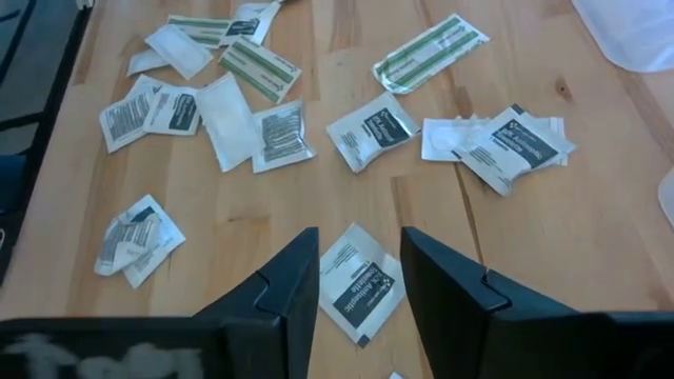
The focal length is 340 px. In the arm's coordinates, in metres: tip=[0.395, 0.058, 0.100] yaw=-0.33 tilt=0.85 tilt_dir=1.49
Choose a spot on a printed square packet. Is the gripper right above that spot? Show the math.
Printed square packet: at (359, 290)
Going straight down, the gripper lands at: (402, 297)
Gap right in the picture ≈ -0.026 m
Gap up in the picture ≈ 0.006 m
Picture right, in the arm's axes = (cos(yaw), sin(yaw)) = (cos(-0.33), sin(-0.33)) = (0.946, -0.324)
Picture up, in the arm's axes = (-sin(yaw), cos(yaw)) = (0.324, 0.946)
Move = gap right × picture right + gap up × picture up = -0.026 × (0.946, -0.324) + 0.006 × (0.324, 0.946) = (-0.023, 0.014) m
Goal = tip + move = (0.395, 0.058) + (-0.023, 0.014) = (0.372, 0.072) m
Length of the move = √((-0.023)² + 0.014²) = 0.027 m
Lined up (within 0.02 m)? 0.027 ≥ 0.02, so no
